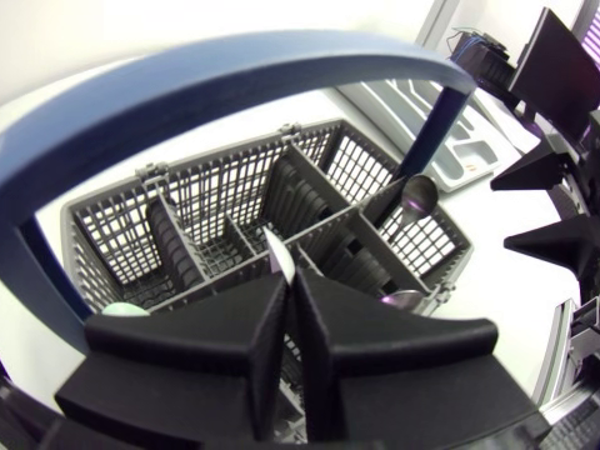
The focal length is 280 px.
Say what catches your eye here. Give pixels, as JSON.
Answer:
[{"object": "thin pale utensil", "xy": [278, 254]}]

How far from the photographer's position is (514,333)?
0.931 ft

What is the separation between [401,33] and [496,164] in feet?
2.793

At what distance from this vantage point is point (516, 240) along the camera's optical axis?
0.169m

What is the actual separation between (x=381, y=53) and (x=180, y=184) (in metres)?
0.145

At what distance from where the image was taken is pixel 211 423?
0.096 ft

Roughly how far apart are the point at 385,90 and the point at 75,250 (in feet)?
1.787

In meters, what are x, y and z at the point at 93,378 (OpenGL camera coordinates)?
(-0.032, -0.025, -0.031)

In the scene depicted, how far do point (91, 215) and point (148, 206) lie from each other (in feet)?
0.122

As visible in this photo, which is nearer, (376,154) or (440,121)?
(440,121)

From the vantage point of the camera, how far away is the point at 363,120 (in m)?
0.463

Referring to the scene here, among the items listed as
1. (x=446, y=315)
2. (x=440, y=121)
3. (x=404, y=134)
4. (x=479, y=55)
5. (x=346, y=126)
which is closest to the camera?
(x=440, y=121)

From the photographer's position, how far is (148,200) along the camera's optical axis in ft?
0.505

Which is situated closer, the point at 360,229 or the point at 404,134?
the point at 360,229

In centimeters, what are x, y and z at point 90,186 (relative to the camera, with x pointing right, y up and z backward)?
(-23.0, 3.8, -24.8)

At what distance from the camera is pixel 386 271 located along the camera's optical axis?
0.171 metres

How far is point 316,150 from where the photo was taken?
23.2 cm

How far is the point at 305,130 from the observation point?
0.203m
